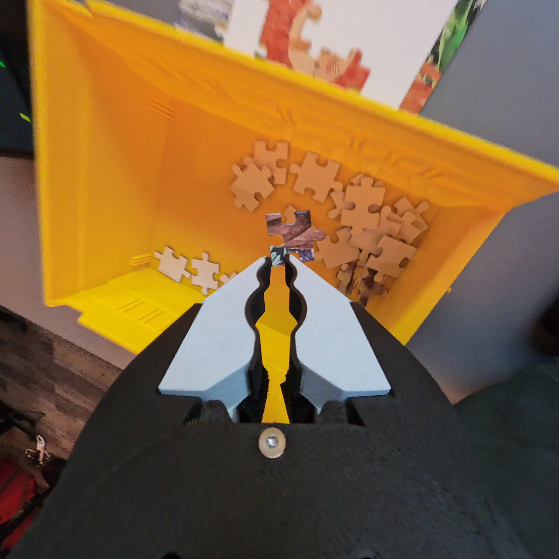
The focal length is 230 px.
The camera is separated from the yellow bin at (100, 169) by 19.2cm.
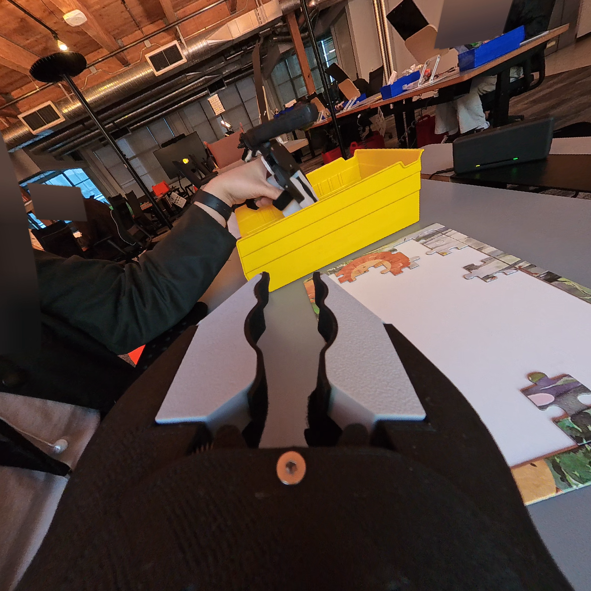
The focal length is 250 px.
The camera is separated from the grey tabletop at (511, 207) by 32.6cm.
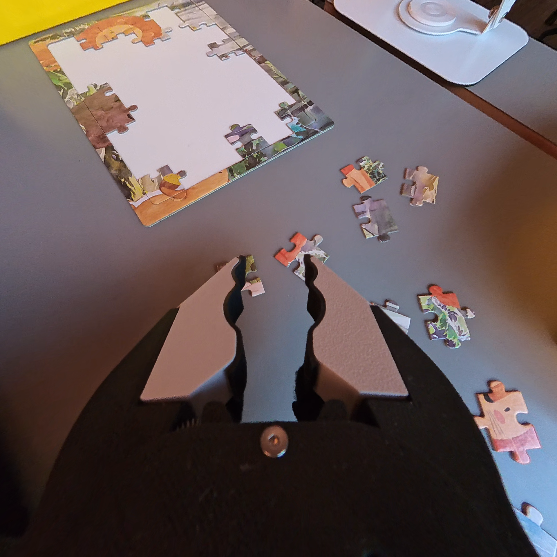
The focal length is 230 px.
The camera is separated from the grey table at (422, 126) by 25.0cm.
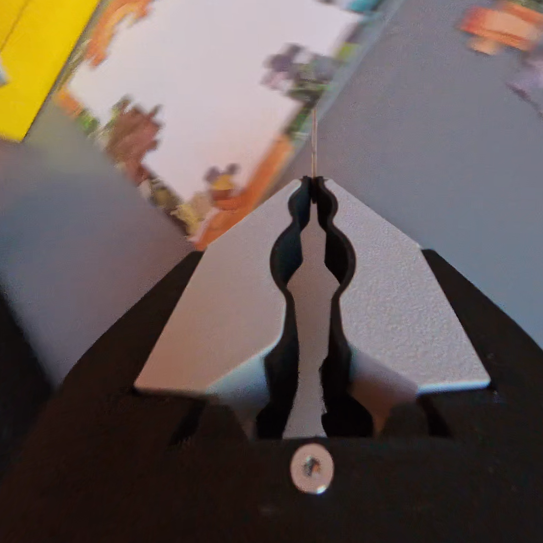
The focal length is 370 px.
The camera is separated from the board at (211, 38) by 25.9cm.
